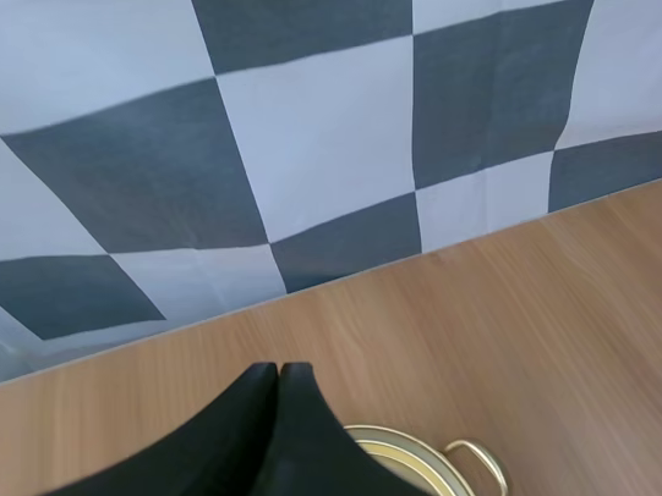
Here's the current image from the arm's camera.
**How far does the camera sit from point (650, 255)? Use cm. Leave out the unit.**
49.8

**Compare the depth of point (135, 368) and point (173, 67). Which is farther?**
point (135, 368)

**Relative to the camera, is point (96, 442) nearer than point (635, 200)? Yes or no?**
Yes.

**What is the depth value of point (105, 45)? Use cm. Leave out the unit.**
32.2

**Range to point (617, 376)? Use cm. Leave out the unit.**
42.4

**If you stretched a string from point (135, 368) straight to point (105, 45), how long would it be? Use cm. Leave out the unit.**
30.3

